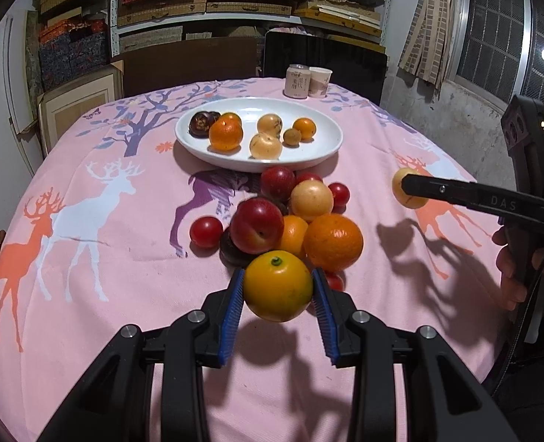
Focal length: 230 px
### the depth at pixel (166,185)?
Around 25.8 centimetres.

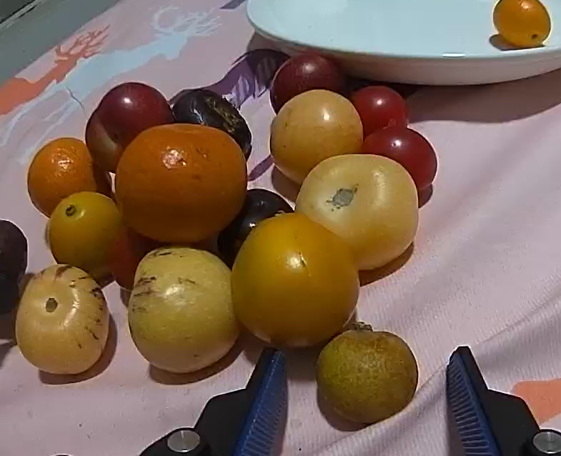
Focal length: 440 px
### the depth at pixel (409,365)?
Around 11.2 centimetres.

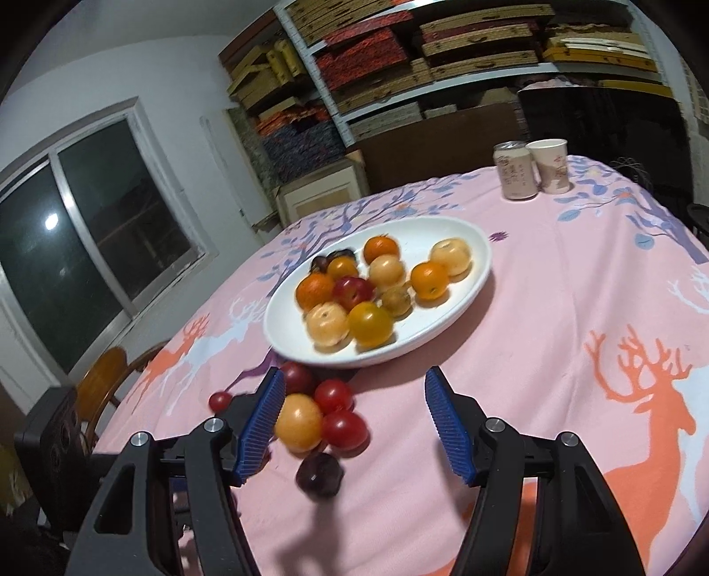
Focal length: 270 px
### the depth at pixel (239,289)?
Around 50.9 centimetres.

